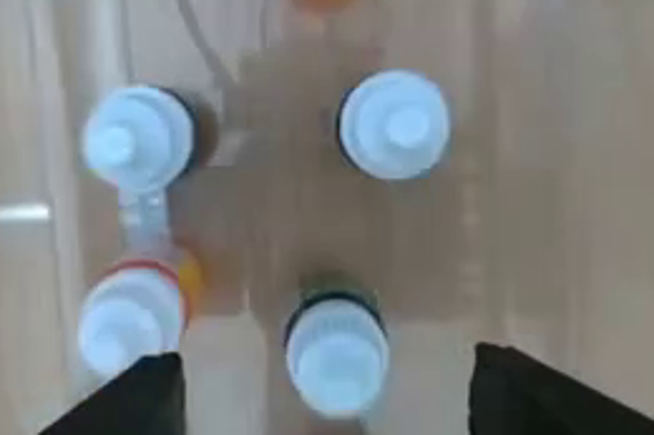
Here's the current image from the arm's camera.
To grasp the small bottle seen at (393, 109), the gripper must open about 1.6 cm.
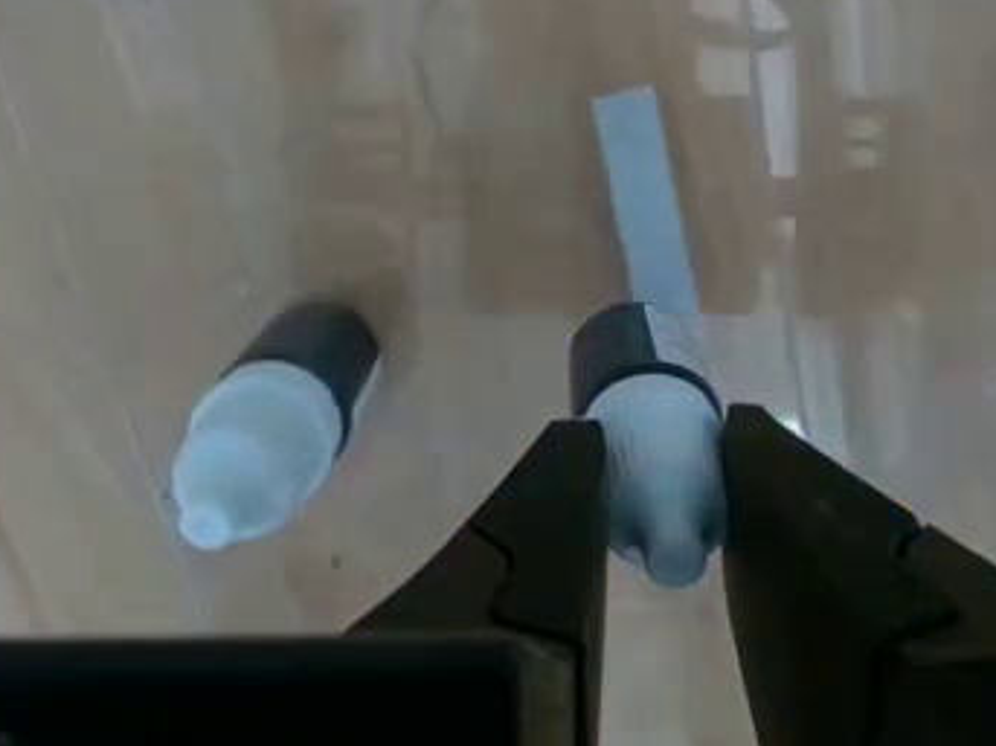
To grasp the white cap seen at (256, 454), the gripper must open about 2.6 cm.
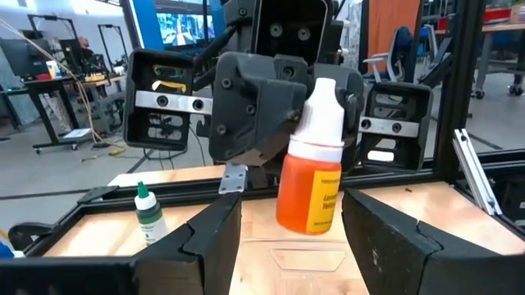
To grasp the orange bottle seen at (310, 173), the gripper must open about 1.5 cm.
